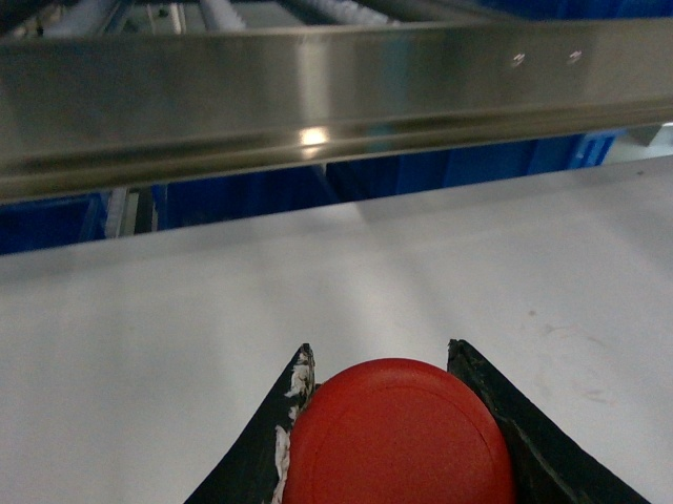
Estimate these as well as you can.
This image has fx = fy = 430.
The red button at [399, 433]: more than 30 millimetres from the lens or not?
yes
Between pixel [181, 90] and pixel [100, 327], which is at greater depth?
pixel [100, 327]
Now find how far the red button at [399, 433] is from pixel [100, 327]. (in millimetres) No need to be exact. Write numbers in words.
three hundred twelve millimetres
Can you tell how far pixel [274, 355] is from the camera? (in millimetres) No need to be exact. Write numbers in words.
three hundred eleven millimetres
